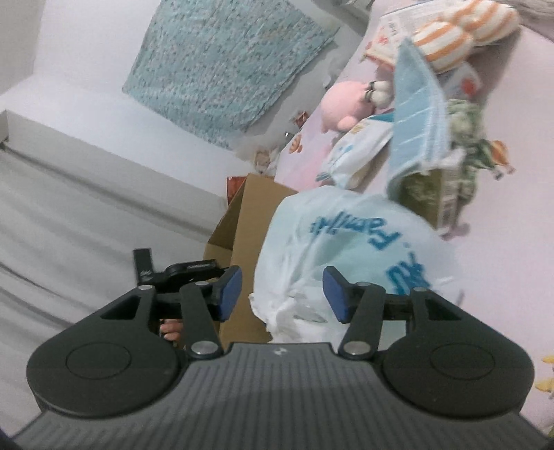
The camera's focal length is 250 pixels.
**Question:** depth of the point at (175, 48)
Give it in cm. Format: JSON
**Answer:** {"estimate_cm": 151.8}

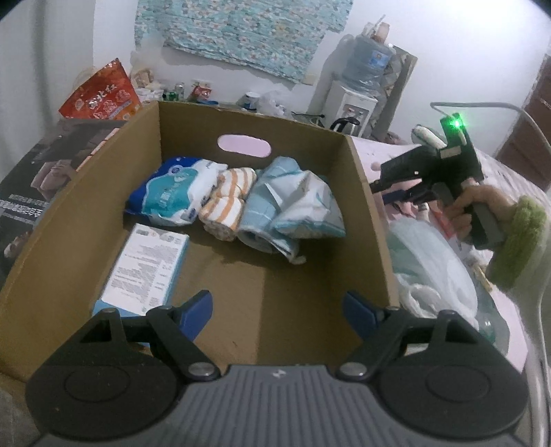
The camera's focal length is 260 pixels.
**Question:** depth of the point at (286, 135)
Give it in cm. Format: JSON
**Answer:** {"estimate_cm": 35.1}

